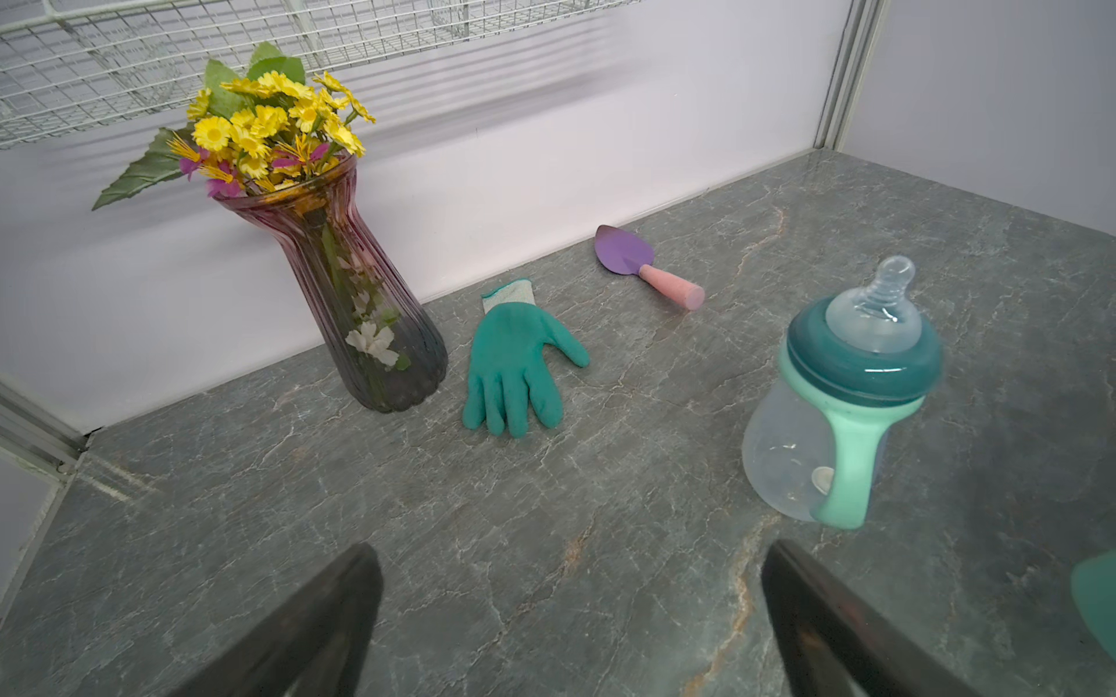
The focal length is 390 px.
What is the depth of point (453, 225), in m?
0.520
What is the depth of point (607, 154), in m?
0.563
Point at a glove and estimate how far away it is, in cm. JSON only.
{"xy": [509, 376], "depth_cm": 38.5}
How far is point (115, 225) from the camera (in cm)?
37.8
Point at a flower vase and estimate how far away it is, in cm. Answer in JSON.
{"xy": [381, 337], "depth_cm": 35.0}
